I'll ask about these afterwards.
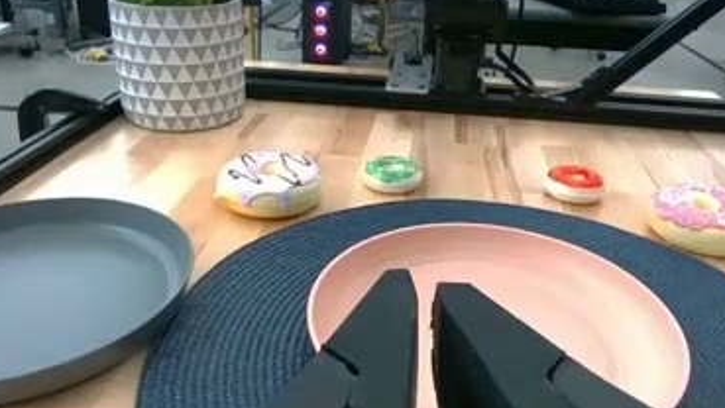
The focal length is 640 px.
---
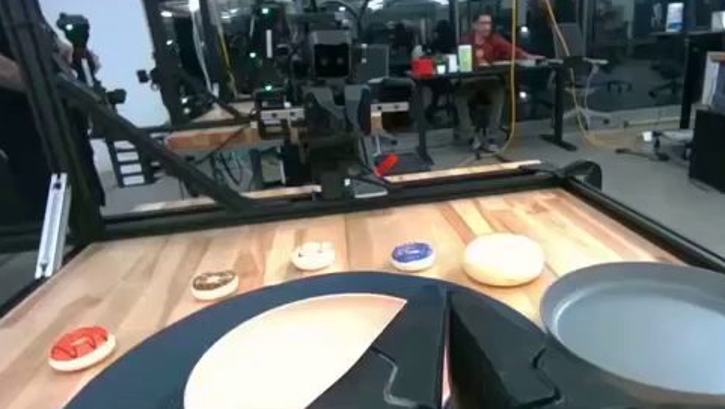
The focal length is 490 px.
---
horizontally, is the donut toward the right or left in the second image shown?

left

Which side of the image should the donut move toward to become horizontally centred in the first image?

left

